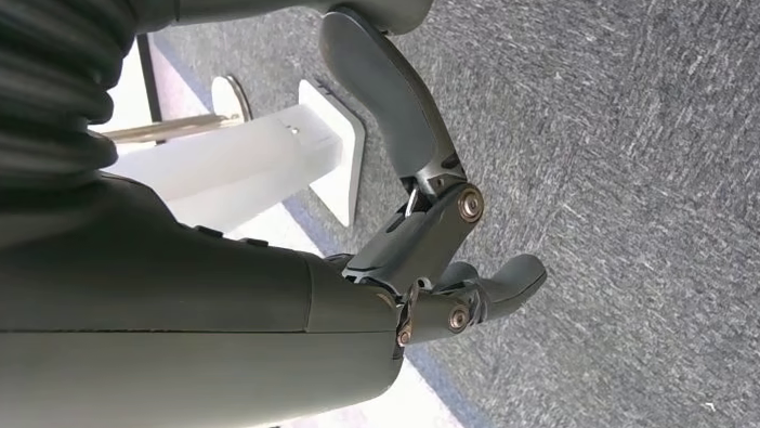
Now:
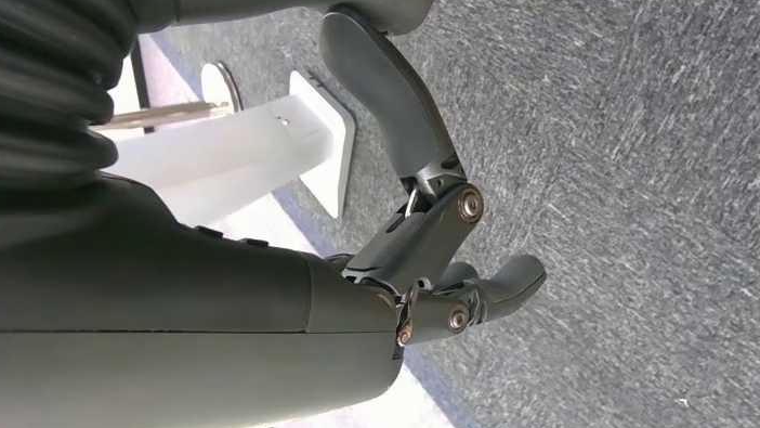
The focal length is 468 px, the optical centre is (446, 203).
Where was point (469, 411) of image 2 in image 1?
[486, 420]
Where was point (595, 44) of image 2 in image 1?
[608, 39]
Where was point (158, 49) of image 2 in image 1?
[170, 64]
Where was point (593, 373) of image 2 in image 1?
[614, 377]
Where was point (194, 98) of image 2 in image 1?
[204, 111]
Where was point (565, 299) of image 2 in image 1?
[583, 302]
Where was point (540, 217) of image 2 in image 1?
[555, 217]
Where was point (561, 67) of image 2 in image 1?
[573, 64]
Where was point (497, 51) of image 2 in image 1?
[507, 50]
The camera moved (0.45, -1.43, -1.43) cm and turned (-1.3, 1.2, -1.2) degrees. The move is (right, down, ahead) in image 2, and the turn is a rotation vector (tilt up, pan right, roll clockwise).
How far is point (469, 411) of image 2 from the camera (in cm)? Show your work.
In image 1: (486, 420)
Lens distortion: small
With the camera's turn undone = (486, 420) rotated by (1.3, -1.2, 1.2) degrees = (471, 408)
Parallax in y = 408 - 411 = -3 px, too small to triangulate
Depth by eye ~ 125.6 cm
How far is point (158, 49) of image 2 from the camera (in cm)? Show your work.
In image 1: (170, 64)
Lens distortion: small
With the camera's turn undone = (170, 64) rotated by (1.3, -1.2, 1.2) degrees = (158, 45)
Parallax in y = 45 - 49 = -4 px, too small to triangulate
Depth by eye ~ 269.1 cm
